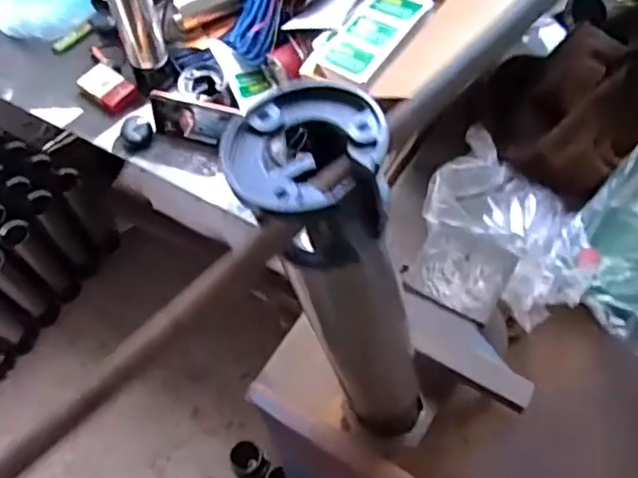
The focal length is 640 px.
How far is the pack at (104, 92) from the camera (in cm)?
108.6
